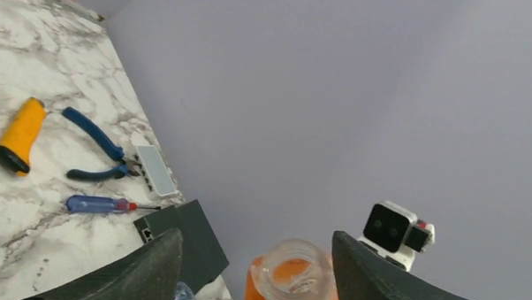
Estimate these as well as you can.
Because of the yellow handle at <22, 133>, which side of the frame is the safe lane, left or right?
right
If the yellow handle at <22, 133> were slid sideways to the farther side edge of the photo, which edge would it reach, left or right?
right
